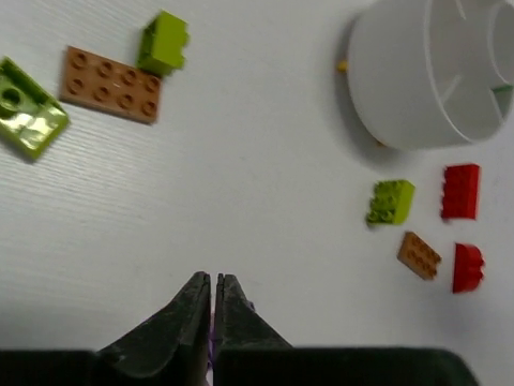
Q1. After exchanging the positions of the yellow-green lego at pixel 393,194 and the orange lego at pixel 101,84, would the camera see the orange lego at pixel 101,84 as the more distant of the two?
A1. yes

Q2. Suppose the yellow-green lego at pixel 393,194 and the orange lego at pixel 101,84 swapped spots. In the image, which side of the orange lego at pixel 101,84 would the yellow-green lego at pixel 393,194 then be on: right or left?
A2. left

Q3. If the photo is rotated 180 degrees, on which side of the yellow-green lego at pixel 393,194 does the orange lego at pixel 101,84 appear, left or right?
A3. right

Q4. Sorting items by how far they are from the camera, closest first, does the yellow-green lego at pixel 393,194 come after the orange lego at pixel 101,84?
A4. yes

